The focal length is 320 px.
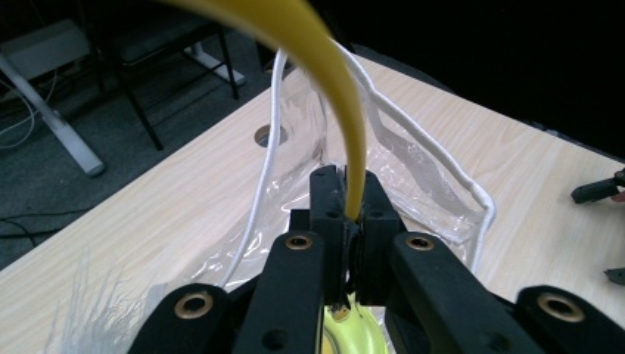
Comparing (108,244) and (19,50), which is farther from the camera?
(19,50)

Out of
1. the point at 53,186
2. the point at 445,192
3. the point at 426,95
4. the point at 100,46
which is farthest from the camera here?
the point at 53,186

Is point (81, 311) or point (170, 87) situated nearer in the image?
point (81, 311)

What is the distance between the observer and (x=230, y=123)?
19.63 inches

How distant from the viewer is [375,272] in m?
0.084

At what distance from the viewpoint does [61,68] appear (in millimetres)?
1639

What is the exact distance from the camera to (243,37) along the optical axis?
1895 millimetres

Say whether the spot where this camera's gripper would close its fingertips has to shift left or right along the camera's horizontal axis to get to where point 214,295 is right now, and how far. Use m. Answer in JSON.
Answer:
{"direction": "left", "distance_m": 0.028}

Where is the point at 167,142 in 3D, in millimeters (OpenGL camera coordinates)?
(-630, 151, -1382)

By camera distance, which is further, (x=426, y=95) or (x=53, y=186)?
(x=53, y=186)

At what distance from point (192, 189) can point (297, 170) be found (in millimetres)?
141

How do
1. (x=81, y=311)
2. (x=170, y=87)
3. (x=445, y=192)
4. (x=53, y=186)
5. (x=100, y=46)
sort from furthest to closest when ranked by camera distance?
(x=170, y=87) > (x=53, y=186) > (x=100, y=46) > (x=81, y=311) > (x=445, y=192)

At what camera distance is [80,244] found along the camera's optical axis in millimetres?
374

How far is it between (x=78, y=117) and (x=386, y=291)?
1.864 metres

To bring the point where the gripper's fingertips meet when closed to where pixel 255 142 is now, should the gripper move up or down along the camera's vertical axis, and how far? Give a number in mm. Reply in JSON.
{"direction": "up", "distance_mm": 59}

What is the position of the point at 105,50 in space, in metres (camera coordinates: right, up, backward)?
(-0.690, 0.421, -1.056)

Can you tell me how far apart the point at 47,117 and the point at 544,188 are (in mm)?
1770

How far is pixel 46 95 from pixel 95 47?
70.5 centimetres

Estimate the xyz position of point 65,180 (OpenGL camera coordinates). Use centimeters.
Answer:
(-99.9, -1.4, -128.2)

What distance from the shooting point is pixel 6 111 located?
156.9 cm

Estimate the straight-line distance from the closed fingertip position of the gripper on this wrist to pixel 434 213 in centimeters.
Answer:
29.2

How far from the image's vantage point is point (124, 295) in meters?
0.333

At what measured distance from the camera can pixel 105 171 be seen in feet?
4.279

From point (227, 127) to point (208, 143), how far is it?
0.041m

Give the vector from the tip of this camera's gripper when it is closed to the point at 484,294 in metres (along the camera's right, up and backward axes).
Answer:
(0.022, -0.014, 0.056)

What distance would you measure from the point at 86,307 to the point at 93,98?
1652 millimetres

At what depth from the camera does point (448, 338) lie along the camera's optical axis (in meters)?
0.050
